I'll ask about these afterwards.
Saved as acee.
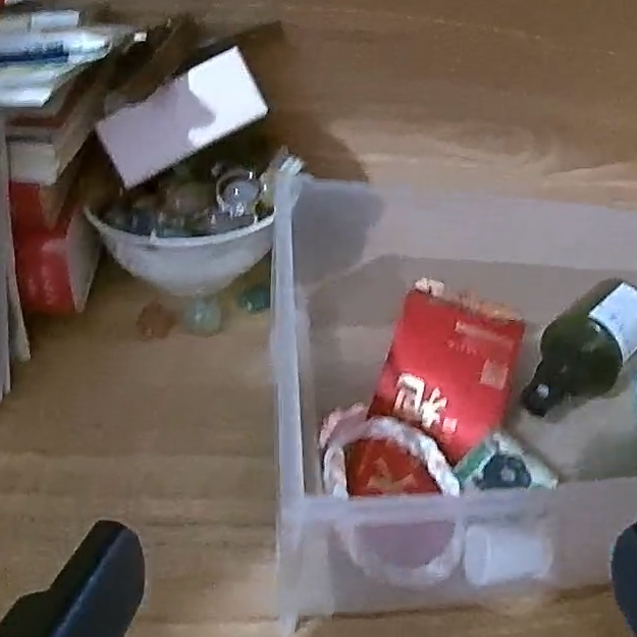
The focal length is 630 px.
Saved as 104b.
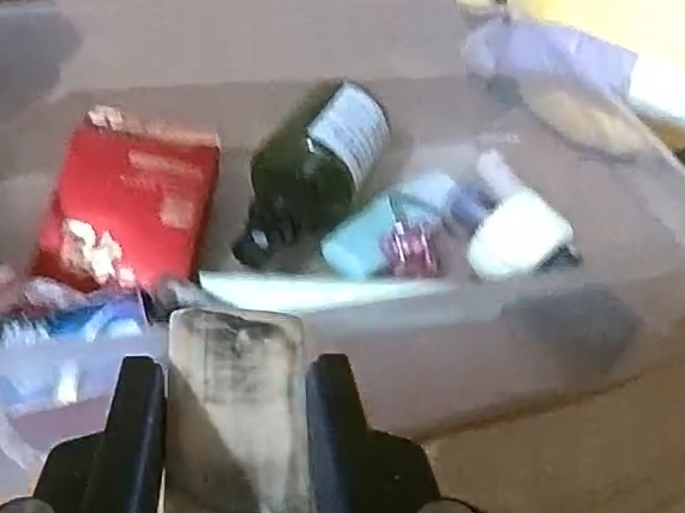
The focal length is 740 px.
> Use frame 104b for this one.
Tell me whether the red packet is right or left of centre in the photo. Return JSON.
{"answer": "left"}
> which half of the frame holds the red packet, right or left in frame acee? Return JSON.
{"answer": "right"}
